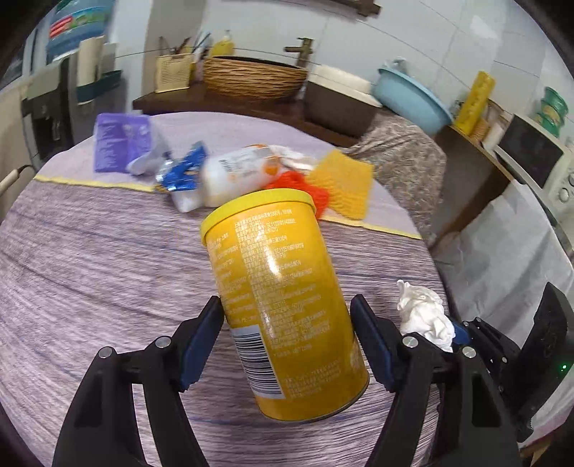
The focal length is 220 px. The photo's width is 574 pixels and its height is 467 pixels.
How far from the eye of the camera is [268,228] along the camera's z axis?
9.9cm

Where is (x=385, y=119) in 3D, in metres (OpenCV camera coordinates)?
(0.328, -0.407, 0.606)

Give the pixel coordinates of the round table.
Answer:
(90,269)

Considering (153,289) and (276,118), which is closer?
(153,289)

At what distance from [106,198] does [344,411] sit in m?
0.378

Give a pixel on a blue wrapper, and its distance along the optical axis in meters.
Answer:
(183, 172), 0.194 meters

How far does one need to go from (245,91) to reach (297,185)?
1.681 ft

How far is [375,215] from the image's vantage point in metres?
0.349

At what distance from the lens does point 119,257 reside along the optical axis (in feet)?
0.607

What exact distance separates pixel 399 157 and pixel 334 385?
0.711 m

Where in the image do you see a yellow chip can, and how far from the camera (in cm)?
(280, 287), 9.2 cm

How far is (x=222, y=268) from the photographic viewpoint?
102 millimetres

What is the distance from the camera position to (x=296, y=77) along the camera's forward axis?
571 mm

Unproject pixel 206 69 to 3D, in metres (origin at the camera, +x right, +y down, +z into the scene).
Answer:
(-0.267, -0.564, 0.523)

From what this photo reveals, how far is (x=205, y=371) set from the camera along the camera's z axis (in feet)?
0.488

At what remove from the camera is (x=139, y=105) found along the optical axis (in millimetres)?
534

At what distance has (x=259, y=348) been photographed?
8.9 centimetres

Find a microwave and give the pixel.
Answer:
(538,158)

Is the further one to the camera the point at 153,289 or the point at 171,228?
the point at 171,228

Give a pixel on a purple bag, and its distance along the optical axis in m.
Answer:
(120, 142), 0.233 m

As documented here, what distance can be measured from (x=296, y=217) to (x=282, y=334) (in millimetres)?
54

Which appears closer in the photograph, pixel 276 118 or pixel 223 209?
pixel 223 209
